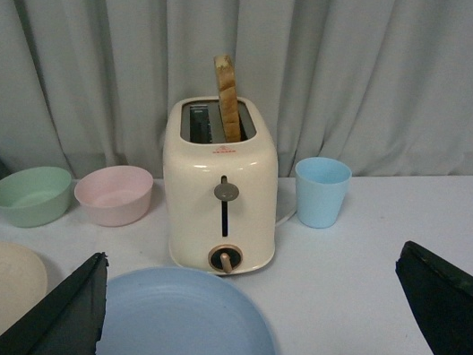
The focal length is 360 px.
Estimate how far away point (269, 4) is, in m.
0.45
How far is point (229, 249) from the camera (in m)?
0.40
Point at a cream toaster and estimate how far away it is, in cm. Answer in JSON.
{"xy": [221, 183], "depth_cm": 35.4}
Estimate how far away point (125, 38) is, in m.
0.48
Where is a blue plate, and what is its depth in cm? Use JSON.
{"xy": [179, 326], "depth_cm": 37.0}
